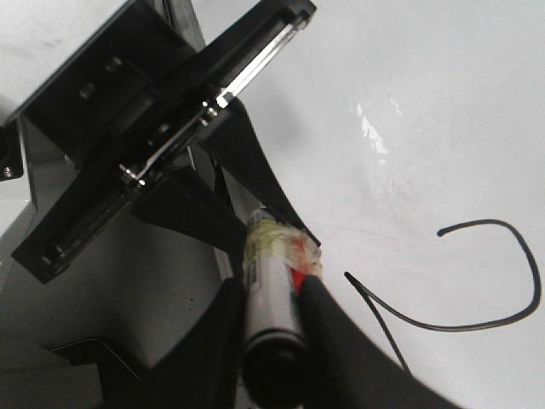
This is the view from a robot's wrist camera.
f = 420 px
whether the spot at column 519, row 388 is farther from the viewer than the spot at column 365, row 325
No
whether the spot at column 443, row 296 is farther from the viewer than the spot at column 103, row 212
Yes
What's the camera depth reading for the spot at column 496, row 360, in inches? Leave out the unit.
8.0
